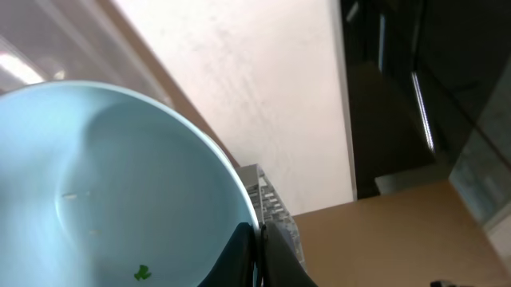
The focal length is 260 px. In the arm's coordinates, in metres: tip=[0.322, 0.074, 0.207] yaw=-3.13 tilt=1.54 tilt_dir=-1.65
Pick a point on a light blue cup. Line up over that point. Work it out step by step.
Light blue cup: pixel (124, 198)
Spot straight below the gripper: (56, 281)
Error right in the picture ≈ -0.013 m (measured parallel to the ground, though from here the point appears right of the landing spot)
Error up in the picture ≈ 0.028 m
Picture right, in the arm's axes = (cos(yaw), sin(yaw)) = (cos(-3.13), sin(-3.13)) = (-1.000, -0.012)
Picture up, in the arm's axes = (-sin(yaw), cos(yaw)) = (0.012, -1.000)
Move = error right · picture right + error up · picture up = -0.013 · (-1.000, -0.012) + 0.028 · (0.012, -1.000) = (0.013, -0.028) m
Goal = tip + move = (0.322, 0.074) + (0.013, -0.028) = (0.335, 0.046) m
Distance to move = √(0.013² + (-0.028)²) = 0.031 m
Lined up before the move (within 0.02 m)? 0.031 ≥ 0.02, so no
